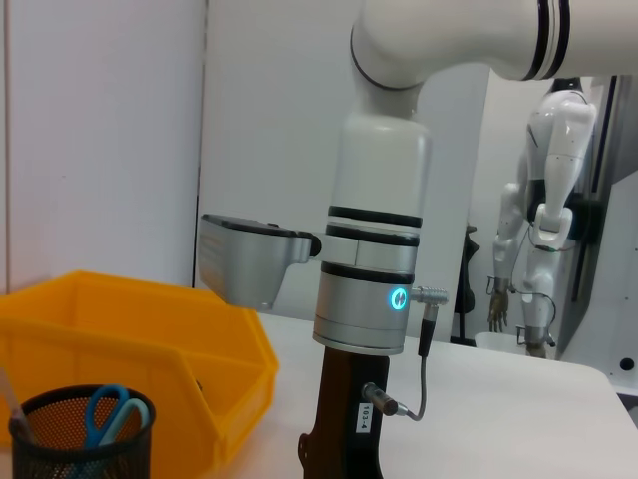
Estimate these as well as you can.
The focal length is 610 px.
How far does the scissors lie from the point of view of this shot in cm? Reply in plain English.

40.2 cm or so.

camera to point column 237, row 141 distance pls
In cm, please. Reply in plain English.

I'd estimate 88.6 cm.

